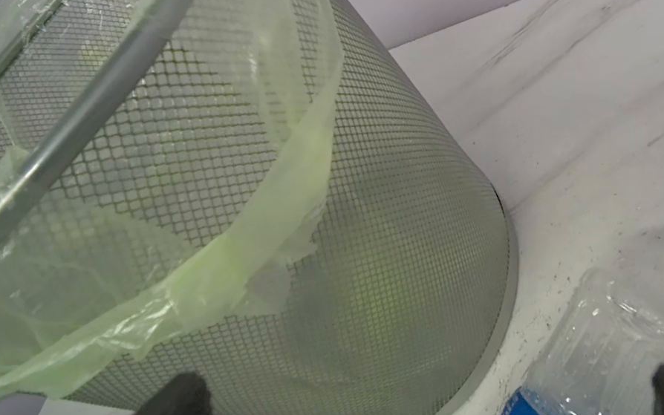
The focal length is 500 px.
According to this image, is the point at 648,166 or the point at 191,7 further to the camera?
the point at 648,166

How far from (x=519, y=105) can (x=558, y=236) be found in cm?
12.4

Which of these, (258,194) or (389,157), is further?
(389,157)

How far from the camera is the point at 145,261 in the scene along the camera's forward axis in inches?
6.88

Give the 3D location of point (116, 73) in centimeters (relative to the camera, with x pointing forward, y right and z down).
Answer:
(15.1, -5.9, -3.7)

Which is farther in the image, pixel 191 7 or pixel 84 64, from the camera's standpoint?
pixel 84 64

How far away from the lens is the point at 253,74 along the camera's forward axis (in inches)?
6.55

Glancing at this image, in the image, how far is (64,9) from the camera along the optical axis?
359 mm

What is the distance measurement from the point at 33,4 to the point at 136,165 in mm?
264

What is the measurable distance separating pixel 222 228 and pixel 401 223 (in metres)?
0.10

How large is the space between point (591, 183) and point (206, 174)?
10.82 inches

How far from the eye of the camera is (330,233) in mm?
219

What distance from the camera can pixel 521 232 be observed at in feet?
1.18

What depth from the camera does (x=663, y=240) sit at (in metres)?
0.28

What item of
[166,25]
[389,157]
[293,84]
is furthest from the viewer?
[389,157]

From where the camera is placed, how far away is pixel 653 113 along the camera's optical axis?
31.7 centimetres

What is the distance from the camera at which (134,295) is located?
6.93 inches

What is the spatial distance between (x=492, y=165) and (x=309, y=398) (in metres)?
0.22

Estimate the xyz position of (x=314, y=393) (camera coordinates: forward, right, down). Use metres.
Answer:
(0.280, -0.005, 0.085)

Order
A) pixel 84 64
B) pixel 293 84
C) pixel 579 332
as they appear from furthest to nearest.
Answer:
pixel 84 64, pixel 579 332, pixel 293 84

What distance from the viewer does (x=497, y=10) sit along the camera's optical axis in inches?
19.97

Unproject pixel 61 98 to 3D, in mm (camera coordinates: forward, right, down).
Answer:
(371, -179, -73)

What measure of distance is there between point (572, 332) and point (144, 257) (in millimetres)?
244
